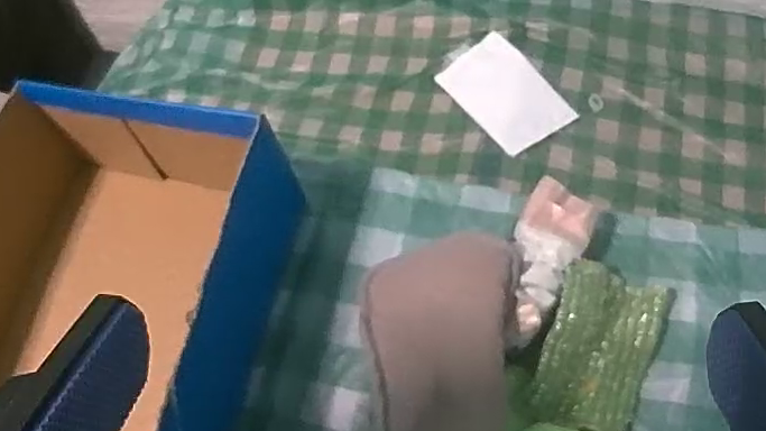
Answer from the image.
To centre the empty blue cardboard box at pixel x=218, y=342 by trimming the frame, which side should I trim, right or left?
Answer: right
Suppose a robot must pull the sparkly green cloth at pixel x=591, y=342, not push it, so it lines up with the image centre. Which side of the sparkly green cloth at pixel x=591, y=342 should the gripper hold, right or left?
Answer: left
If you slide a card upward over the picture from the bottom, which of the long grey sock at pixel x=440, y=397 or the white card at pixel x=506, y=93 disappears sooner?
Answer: the long grey sock
